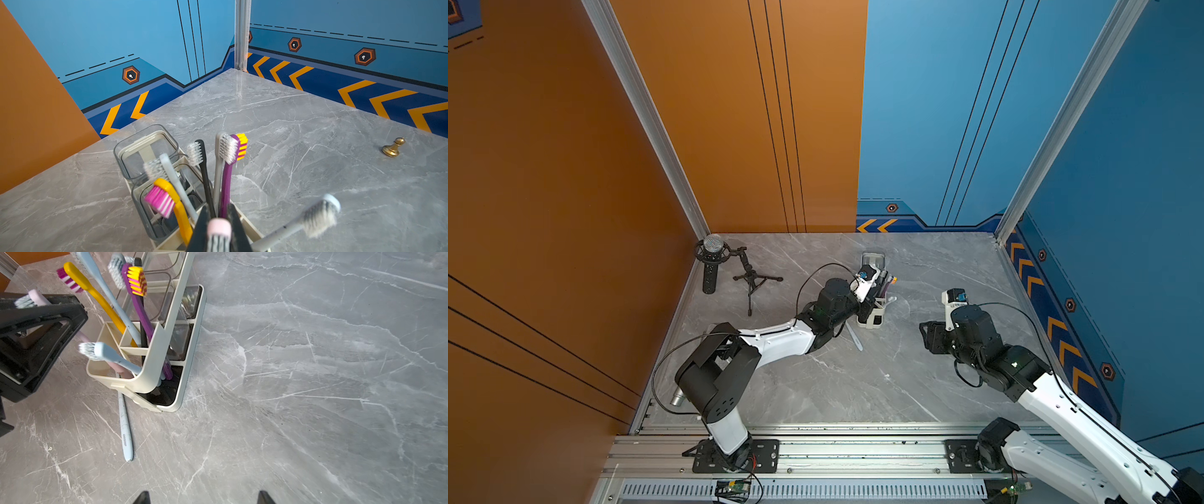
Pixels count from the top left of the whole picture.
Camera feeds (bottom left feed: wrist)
how far do my fingers have to go to hit the white toothbrush holder located at <172, 310>, each way
Answer:
left: 4.2 centimetres; up: 6.0 centimetres; forward: 20.9 centimetres
